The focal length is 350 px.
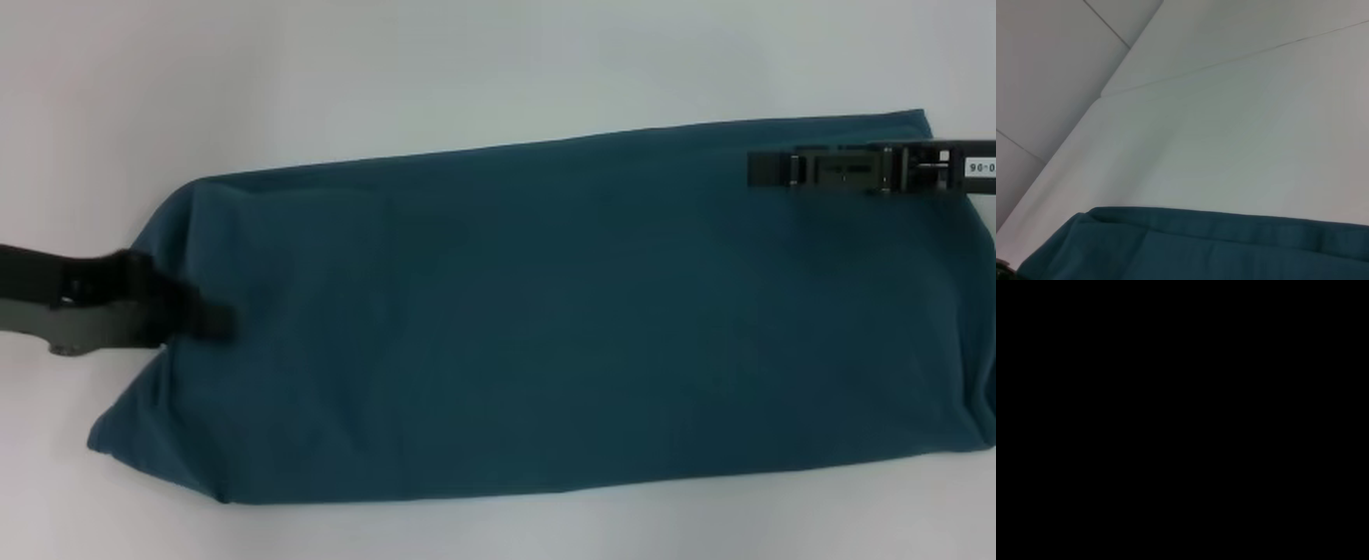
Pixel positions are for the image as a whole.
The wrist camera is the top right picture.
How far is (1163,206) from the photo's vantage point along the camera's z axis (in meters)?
0.437

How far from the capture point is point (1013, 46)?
0.830 metres

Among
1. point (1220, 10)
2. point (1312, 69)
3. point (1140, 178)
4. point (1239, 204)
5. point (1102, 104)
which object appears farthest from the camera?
point (1102, 104)

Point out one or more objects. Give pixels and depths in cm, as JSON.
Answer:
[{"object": "blue shirt", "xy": [1200, 245], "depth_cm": 33.5}]

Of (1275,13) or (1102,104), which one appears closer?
(1275,13)

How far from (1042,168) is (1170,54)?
17.00 inches

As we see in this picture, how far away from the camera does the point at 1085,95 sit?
3.109ft

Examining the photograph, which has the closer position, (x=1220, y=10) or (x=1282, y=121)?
(x=1282, y=121)

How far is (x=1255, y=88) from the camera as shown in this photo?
0.469m

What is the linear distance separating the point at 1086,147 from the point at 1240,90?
399 mm

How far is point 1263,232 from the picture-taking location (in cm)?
29.6

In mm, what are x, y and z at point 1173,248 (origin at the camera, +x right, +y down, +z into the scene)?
(-12, 108, 358)

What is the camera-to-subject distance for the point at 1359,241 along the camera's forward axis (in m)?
0.243

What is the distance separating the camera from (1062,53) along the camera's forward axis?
0.902m

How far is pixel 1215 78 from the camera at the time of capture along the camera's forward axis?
560 mm

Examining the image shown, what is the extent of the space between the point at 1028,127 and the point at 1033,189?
0.524ft

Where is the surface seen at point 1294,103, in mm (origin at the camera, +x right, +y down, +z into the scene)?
(122, -43, 399)

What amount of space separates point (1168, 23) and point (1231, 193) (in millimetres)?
662
